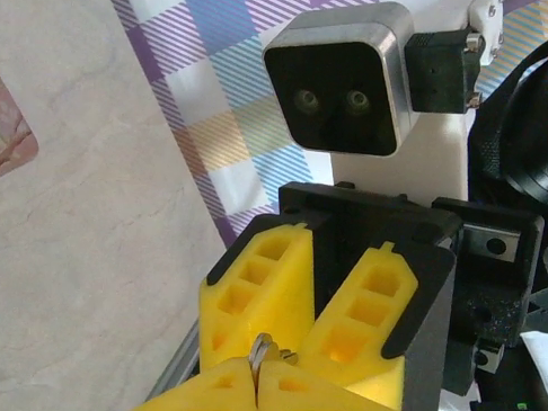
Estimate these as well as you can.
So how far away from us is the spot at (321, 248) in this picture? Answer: roughly 16.1cm
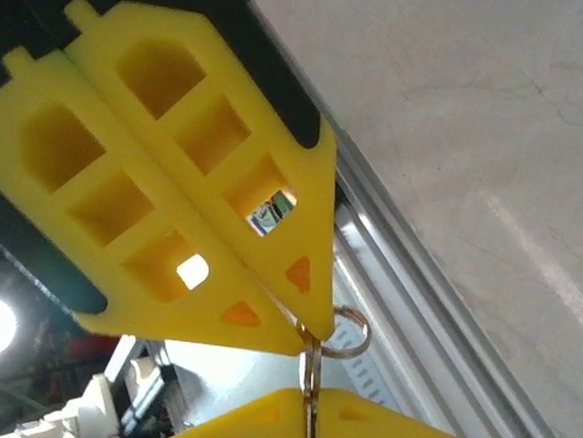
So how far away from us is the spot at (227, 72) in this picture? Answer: roughly 7.5cm
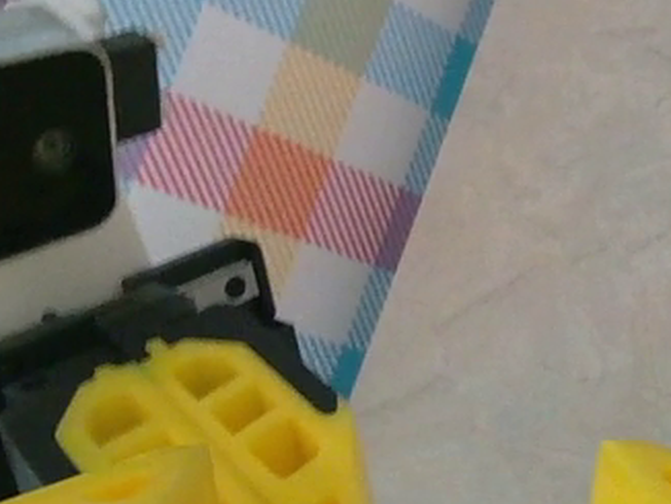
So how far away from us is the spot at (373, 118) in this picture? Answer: roughly 82.0cm
